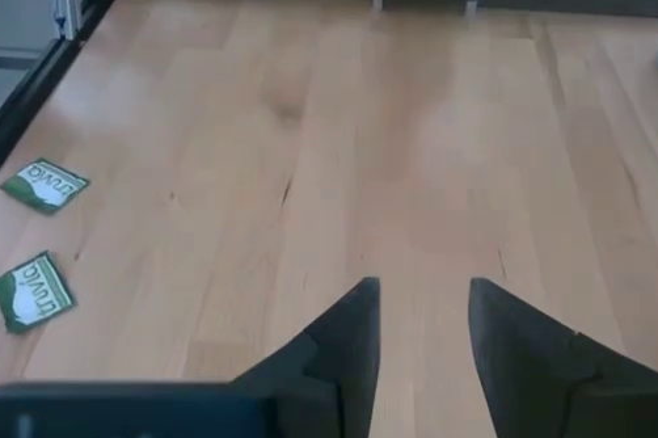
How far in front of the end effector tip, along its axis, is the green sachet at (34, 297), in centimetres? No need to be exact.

about 15 centimetres

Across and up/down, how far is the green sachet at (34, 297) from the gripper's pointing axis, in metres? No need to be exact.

0.24 metres left / 0.08 metres down

